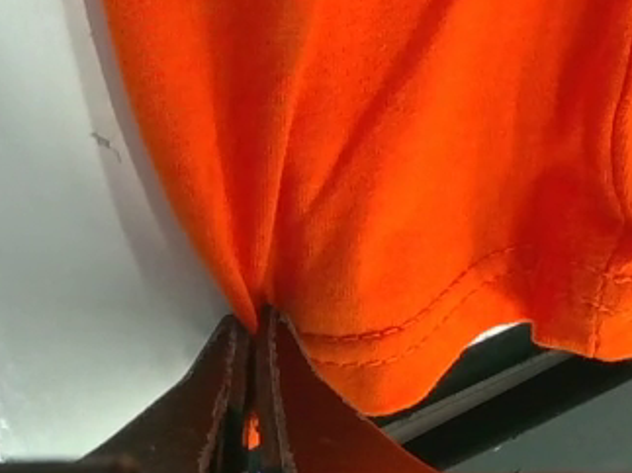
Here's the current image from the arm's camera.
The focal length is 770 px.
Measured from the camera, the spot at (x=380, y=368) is 14.9 centimetres away.
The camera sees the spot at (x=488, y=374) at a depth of 20.4 centimetres.
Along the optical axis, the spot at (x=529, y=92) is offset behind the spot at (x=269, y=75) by 3.2 centimetres.
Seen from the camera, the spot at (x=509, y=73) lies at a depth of 14.6 centimetres.
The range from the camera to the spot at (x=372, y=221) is 13.7 centimetres.
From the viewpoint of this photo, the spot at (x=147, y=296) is 13.7 centimetres away.
